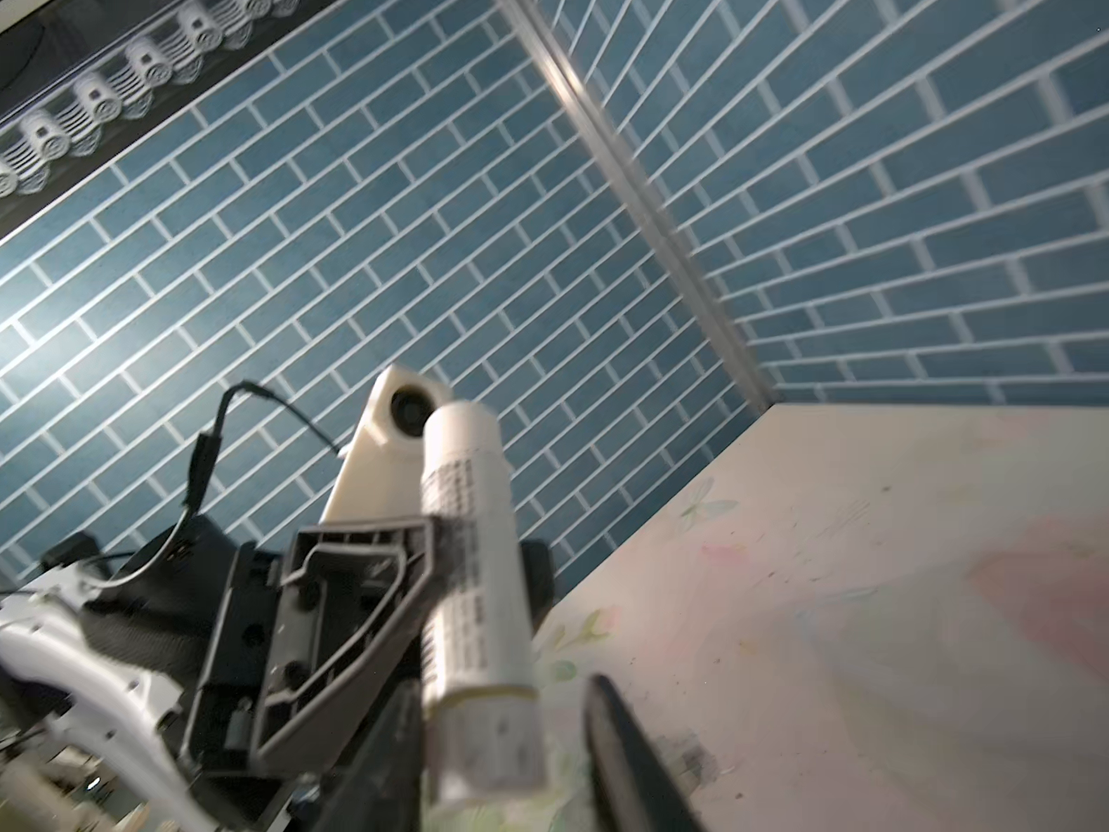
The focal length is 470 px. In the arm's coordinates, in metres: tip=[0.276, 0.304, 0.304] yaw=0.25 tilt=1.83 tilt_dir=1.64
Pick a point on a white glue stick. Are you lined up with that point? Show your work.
White glue stick: pixel (480, 696)
Where the gripper would land if lowered straight down: (493, 702)
Gap right in the image ~ -0.002 m
Gap up in the image ~ 0.001 m
Image right, in the arm's axes = (cos(yaw), sin(yaw)) = (cos(0.25), sin(0.25)) = (0.969, 0.247)
Image up, in the arm's axes = (-sin(yaw), cos(yaw)) = (-0.247, 0.969)
Move = gap right * image right + gap up * image up = -0.002 * (0.969, 0.247) + 0.001 * (-0.247, 0.969) = (-0.002, 0.000) m
Target = tip + move = (0.276, 0.304) + (-0.002, 0.000) = (0.274, 0.304) m
Length of the move = sqrt((-0.002)**2 + 0.000**2) = 0.002 m
Lined up (within 0.02 m)? 0.002 < 0.02, so yes
